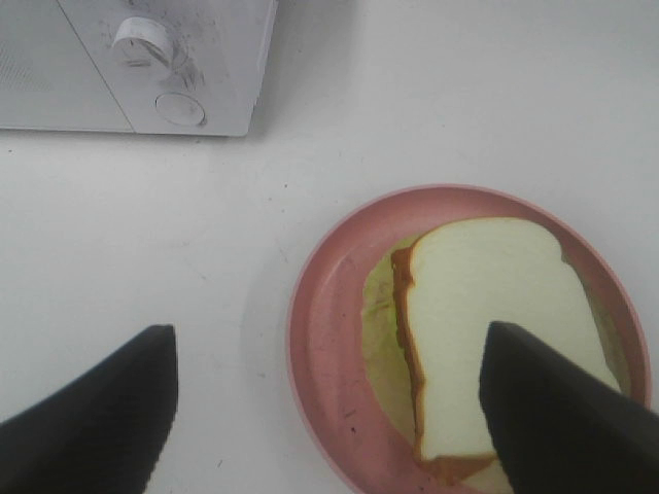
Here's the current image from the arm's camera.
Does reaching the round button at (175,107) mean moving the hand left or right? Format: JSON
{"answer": "left"}
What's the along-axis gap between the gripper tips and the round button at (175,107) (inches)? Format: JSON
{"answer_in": 11.3}
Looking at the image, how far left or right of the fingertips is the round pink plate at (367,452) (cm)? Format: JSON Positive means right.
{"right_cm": 2.5}
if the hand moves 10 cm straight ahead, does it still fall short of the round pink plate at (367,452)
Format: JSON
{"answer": true}
